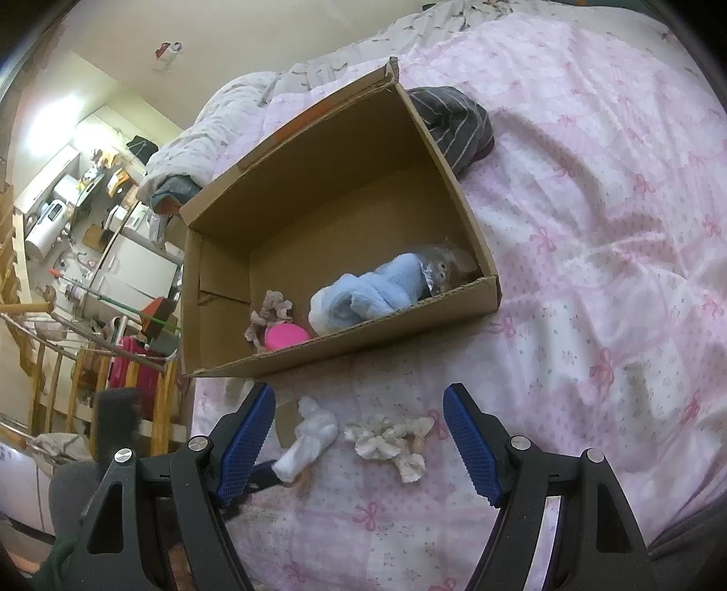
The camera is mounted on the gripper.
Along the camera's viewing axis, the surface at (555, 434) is 12.6 centimeters out.
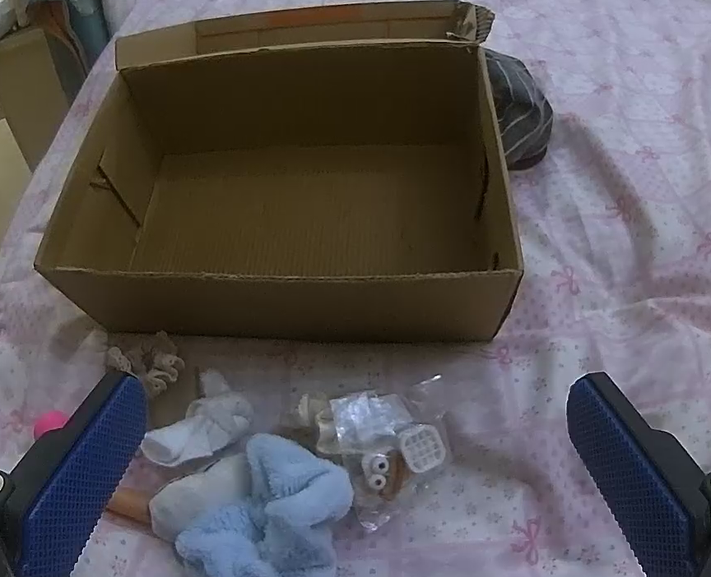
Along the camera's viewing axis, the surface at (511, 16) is 66.7 centimeters out.
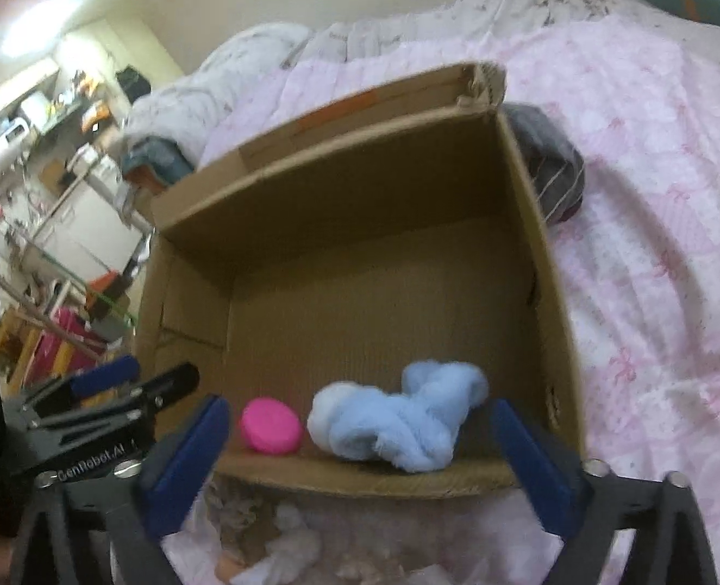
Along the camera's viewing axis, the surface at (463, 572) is 13.1 centimeters out.
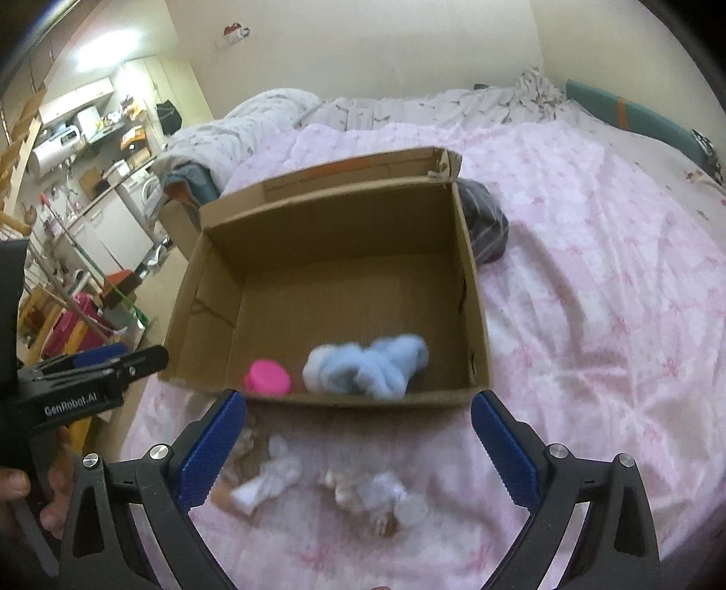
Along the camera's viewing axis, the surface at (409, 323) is 28.4 centimeters out.
